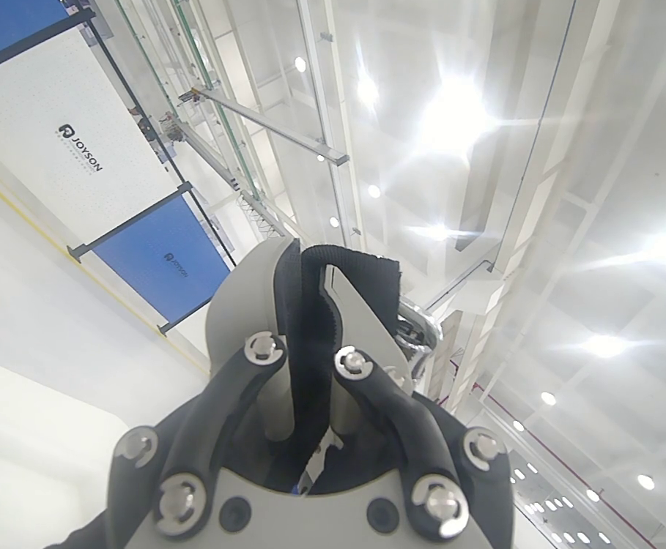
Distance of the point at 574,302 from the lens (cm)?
~489.0 centimetres
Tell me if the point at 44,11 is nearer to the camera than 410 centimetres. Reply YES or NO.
YES
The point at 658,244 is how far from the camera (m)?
~3.627 metres
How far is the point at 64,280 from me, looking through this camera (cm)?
~247.4 centimetres
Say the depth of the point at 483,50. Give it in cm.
~337.4 centimetres
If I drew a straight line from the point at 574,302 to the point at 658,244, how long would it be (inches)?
~56.8 inches
